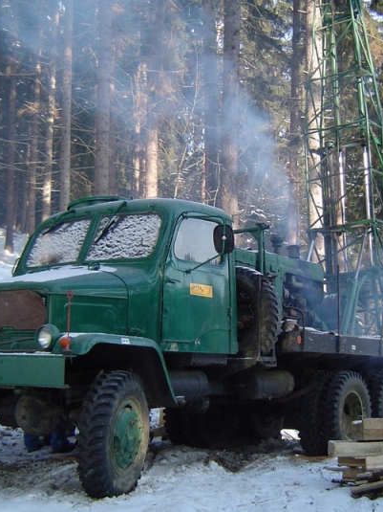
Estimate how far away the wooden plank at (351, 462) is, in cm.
599.6
